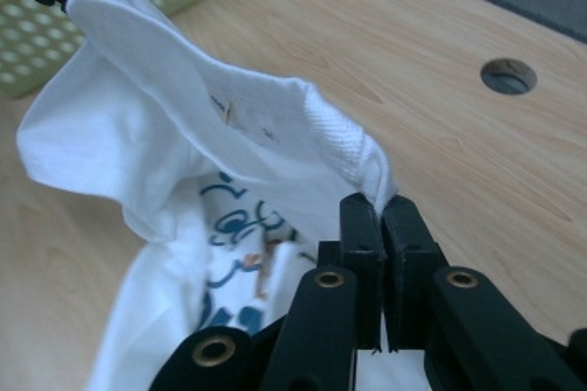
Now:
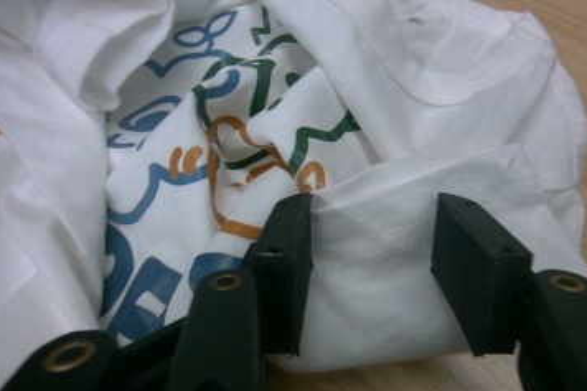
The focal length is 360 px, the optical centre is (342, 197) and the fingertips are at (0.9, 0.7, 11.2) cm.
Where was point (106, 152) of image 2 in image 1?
[209, 248]
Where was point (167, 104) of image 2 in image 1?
[240, 215]
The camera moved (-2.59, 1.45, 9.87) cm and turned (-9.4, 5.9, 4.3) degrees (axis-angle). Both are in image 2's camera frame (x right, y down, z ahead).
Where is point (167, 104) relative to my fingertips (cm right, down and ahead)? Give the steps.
Match in image 1: (240, 215)
Lens distortion: small
Without the rotation = (240, 215) rotated by (9.4, -5.9, -4.3) degrees = (198, 165)
Shift in y = 165 − 104 = 61 px
Pixels from centre = 165 − 197 = -32 px
Depth = (focal length × move down − pixels from centre × move ahead) ÷ shift = (360 × 1.45 − (-32) × 9.87) ÷ 61 = (522 − (-315.84)) ÷ 61 = 837.84 ÷ 61 = 13.7 cm
Right of the camera = (x − centre x) × depth ÷ focal length = (167 − 342) × 13.7 ÷ 360 = -6.7 cm
Down from the camera = (y − centre y) × depth ÷ focal length = (104 − 197) × 13.7 ÷ 360 = -3.5 cm
Offset = (right, down, depth) − fingertips = (-6.7, -3.5, 13.7) − (0.9, 0.7, 11.2) = (-7.6, -4.2, 2.5) cm
Between the fingers? no
